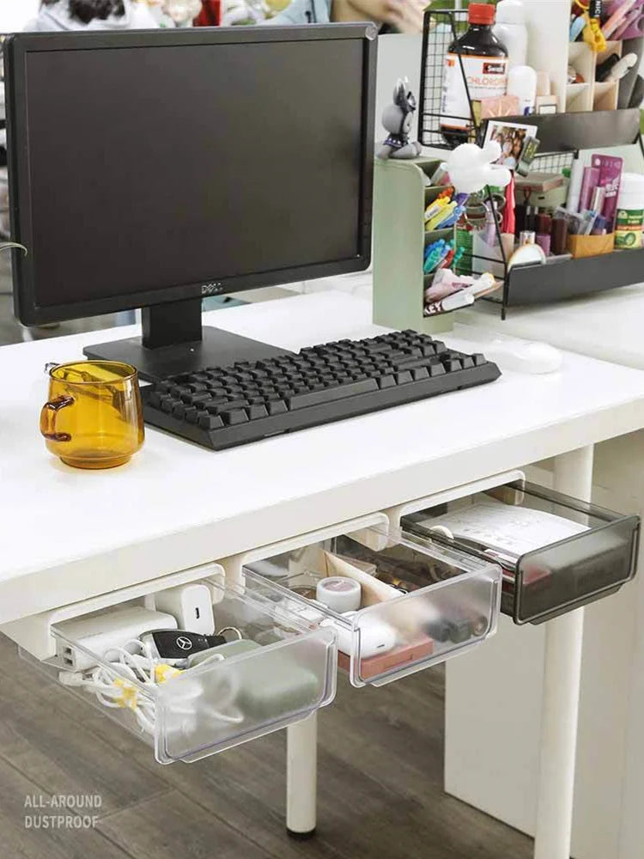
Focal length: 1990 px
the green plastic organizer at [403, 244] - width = 0.08 meters.
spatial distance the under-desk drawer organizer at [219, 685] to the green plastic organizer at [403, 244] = 0.65 meters.
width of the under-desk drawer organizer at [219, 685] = 0.14 meters.
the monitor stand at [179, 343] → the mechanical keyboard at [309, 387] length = 0.22 meters.
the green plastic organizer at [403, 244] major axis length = 0.17 meters.
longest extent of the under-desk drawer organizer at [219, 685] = 0.21 meters.
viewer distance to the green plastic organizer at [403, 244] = 2.04 meters.
